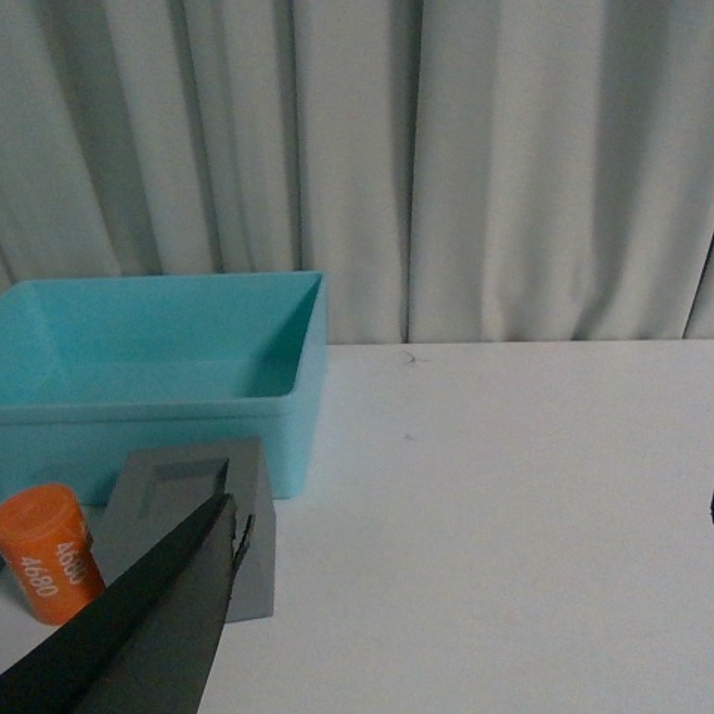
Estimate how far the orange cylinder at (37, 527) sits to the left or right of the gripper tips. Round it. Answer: Left by 0.22 m
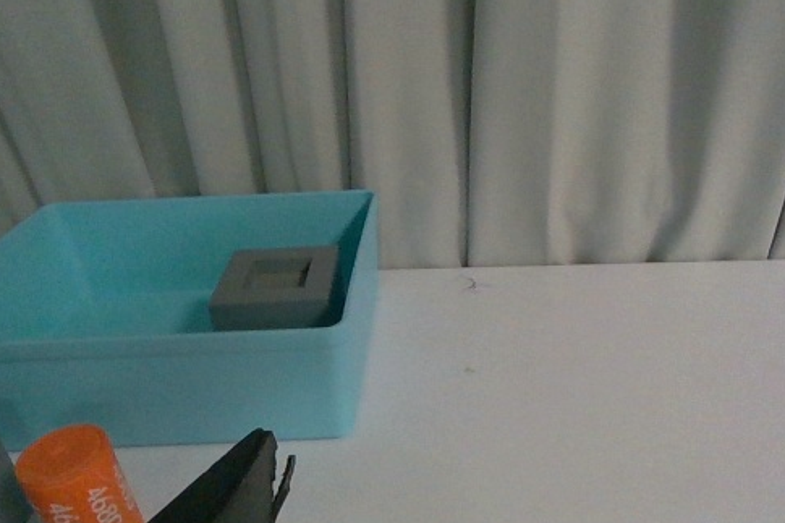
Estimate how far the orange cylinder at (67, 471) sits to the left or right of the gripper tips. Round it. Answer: Left by 0.22 m
